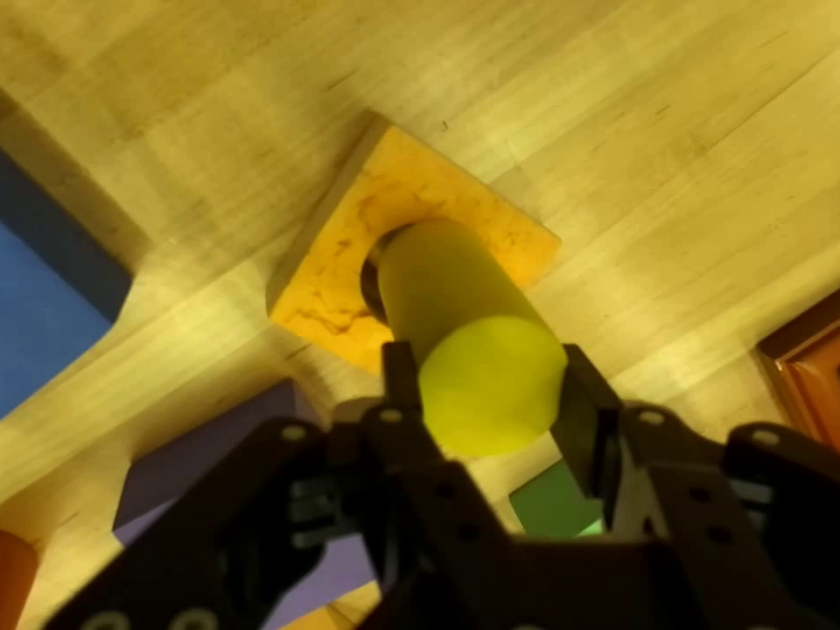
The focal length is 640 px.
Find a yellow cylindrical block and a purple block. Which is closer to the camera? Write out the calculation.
Yellow cylindrical block: at (490, 355), depth ≈ 15.0 cm
Purple block: at (167, 471), depth ≈ 23.4 cm
Depths: 15.0 < 23.4
Closer to the camera: yellow cylindrical block
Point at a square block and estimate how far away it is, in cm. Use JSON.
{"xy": [400, 186], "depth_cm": 20.0}
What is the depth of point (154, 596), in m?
0.081
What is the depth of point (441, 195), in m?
0.203
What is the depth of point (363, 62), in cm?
20.3
